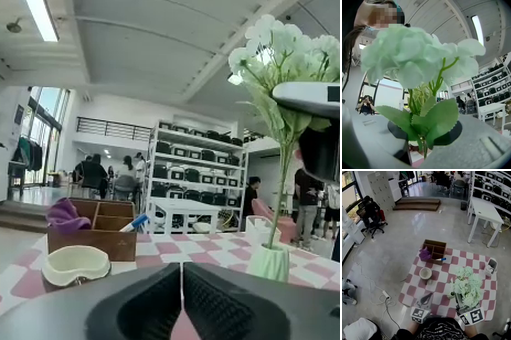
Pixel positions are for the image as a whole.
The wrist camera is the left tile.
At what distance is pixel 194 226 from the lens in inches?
76.40

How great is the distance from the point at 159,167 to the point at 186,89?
1.725 m

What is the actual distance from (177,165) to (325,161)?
3002 mm

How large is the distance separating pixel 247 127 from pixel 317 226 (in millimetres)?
3193

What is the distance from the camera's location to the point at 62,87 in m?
2.866

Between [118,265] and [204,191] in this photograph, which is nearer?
[118,265]

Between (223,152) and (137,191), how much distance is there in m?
2.177

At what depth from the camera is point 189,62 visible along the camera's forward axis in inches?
95.15

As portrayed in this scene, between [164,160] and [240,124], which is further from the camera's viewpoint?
[240,124]

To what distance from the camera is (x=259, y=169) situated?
5295mm

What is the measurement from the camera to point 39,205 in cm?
267.0

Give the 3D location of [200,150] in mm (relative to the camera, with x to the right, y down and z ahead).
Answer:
(576, -373, 3133)

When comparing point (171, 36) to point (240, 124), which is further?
point (240, 124)

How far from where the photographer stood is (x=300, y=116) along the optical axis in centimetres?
15.7

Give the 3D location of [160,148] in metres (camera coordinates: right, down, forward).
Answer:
(-0.160, -0.367, 2.815)

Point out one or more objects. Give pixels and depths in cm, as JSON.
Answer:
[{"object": "small pale green vase", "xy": [271, 262], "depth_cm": 14.6}, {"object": "flowers", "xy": [290, 61], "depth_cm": 15.9}]

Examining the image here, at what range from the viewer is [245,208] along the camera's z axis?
3249 millimetres

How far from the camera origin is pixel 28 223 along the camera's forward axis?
7.078 ft
